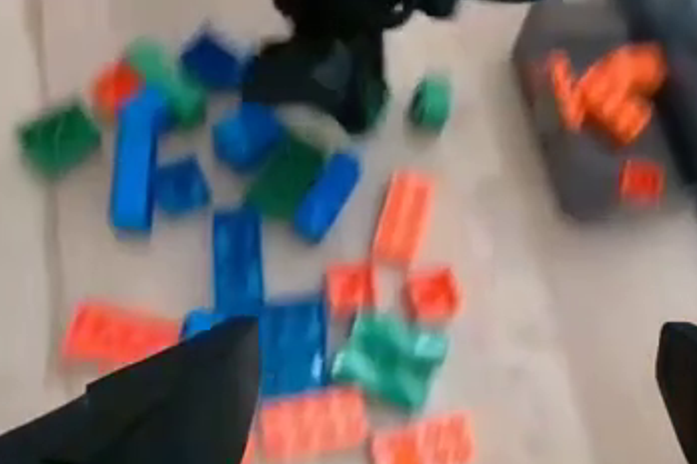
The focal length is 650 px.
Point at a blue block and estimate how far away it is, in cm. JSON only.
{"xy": [329, 195], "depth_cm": 44.6}
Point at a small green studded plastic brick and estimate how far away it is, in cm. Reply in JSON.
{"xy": [63, 135], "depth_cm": 43.1}
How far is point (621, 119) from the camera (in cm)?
52.5
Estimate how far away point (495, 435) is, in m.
0.440
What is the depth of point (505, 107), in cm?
53.3
